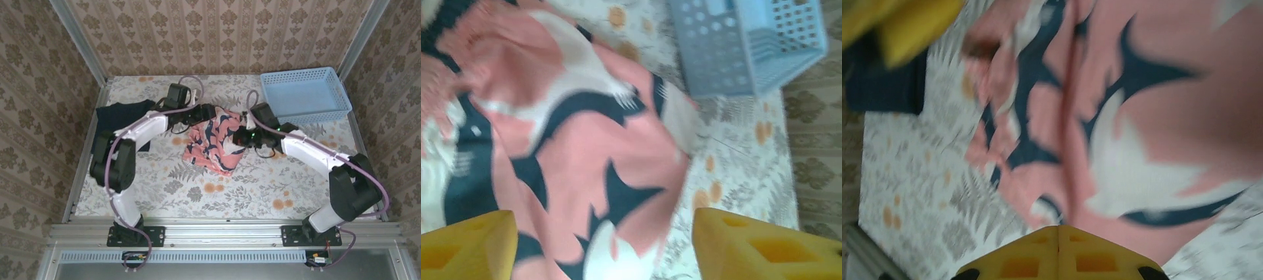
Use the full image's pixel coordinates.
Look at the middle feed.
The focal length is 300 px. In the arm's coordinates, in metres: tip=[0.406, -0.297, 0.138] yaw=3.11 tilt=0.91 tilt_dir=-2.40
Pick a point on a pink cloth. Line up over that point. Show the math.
Pink cloth: at (583, 142)
Spot straight below the gripper: (492, 195)
Offset right in the picture ≈ 0.049 m
Offset up in the picture ≈ 0.029 m
Picture right, in the arm's axes = (cos(yaw), sin(yaw)) = (cos(3.11), sin(3.11)) = (-1.000, 0.032)
Picture up, in the arm's axes = (-sin(yaw), cos(yaw)) = (-0.032, -1.000)
Move = offset right · picture right + offset up · picture up = 0.049 · (-1.000, 0.032) + 0.029 · (-0.032, -1.000) = (-0.050, -0.027) m
New position = tip + move = (0.406, -0.297) + (-0.050, -0.027) = (0.356, -0.324) m
Length of the move = √((-0.050)² + (-0.027)²) = 0.057 m
Lined up before the move (within 0.02 m)? 0.057 ≥ 0.02, so no
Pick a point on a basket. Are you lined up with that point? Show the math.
Basket: at (735, 44)
Spot straight below the gripper: (492, 195)
Offset right in the picture ≈ 0.222 m
Offset up in the picture ≈ 0.126 m
Picture right, in the arm's axes = (cos(yaw), sin(yaw)) = (cos(3.11), sin(3.11)) = (-1.000, 0.032)
Picture up, in the arm's axes = (-sin(yaw), cos(yaw)) = (-0.032, -1.000)
Move = offset right · picture right + offset up · picture up = 0.222 · (-1.000, 0.032) + 0.126 · (-0.032, -1.000) = (-0.226, -0.119) m
New position = tip + move = (0.406, -0.297) + (-0.226, -0.119) = (0.180, -0.416) m
Length of the move = √((-0.226)² + (-0.119)²) = 0.255 m
Lined up (within 0.02 m)? 0.255 ≥ 0.02, so no
